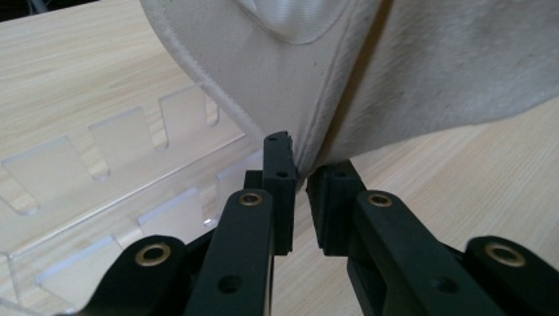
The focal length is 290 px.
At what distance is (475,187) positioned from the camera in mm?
228

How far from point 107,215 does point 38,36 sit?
0.245 m

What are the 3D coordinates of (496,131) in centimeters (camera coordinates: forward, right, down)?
(26.9, 20.5, -2.6)

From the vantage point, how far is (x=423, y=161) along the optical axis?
9.42 inches

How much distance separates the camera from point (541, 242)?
0.203m

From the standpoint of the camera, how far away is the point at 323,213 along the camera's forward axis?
88 millimetres

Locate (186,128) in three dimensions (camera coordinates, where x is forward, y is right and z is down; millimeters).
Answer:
(195, -63, -20)

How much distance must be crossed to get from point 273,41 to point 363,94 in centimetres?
5.1

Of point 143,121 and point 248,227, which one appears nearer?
point 248,227

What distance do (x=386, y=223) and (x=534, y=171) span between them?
0.851 feet

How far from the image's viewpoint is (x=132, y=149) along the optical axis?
0.175 m

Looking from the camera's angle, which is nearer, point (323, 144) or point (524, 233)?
point (323, 144)

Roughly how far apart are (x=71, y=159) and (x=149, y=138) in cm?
4.2

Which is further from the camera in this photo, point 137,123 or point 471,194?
point 471,194

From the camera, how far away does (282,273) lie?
17.8cm

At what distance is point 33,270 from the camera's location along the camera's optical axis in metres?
0.167

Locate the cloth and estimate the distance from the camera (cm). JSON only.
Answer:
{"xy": [343, 79], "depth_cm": 7.9}

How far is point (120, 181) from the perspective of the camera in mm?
185
